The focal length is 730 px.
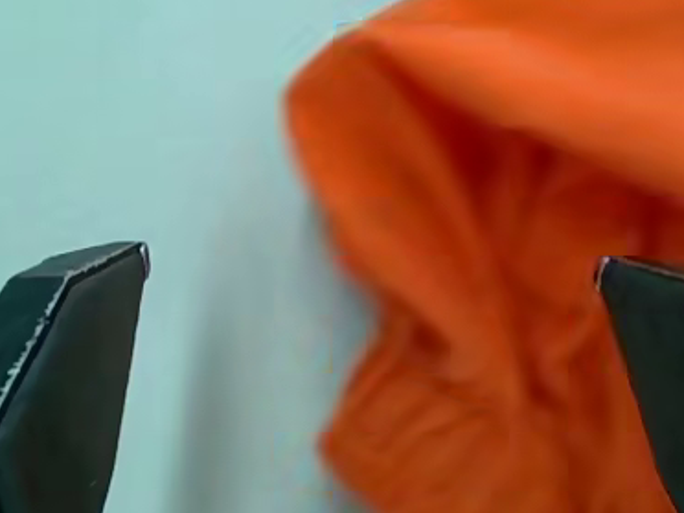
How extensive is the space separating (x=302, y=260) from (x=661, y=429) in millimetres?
91

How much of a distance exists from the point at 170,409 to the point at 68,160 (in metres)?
0.062

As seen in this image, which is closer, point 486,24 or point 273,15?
point 486,24

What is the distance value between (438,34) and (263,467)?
0.095 m

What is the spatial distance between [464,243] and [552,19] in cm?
4.3

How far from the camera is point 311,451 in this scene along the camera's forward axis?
0.515ft

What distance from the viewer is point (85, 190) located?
16.5 centimetres

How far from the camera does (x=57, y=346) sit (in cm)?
6.8

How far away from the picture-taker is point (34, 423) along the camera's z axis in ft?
0.205

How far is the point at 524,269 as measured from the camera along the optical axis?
138 mm

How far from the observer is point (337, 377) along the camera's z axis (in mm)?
160

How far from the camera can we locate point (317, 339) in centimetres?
16.1

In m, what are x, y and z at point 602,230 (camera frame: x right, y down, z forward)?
(0.047, -0.005, 0.132)

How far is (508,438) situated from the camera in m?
0.137

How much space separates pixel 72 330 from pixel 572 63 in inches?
3.66

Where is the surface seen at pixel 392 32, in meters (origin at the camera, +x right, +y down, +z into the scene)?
(0.009, -0.040, 0.129)

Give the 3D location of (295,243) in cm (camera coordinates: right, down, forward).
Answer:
(-1.1, -0.3, 16.5)

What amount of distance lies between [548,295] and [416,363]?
0.028 meters

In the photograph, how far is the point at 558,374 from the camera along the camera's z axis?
0.136m
